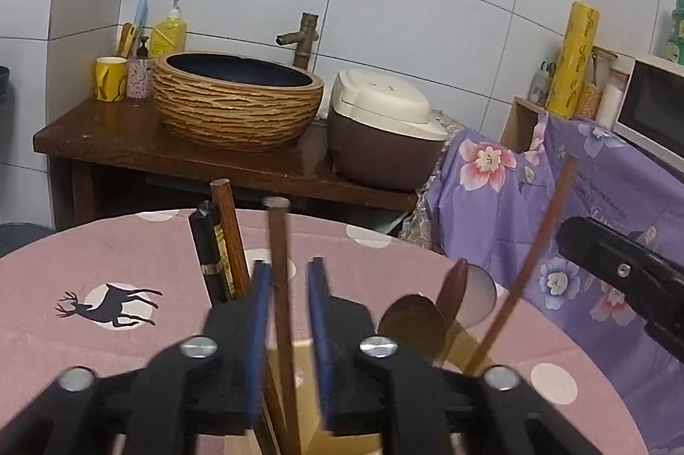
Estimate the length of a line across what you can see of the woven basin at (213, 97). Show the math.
Real span ~ 33.3 cm
Edges: (154, 88), (313, 116)
Span in the image = sqrt((313 - 154)**2 + (116 - 88)**2) = 161 px
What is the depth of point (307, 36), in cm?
100.7
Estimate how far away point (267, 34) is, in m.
1.081
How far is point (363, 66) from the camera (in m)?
1.134
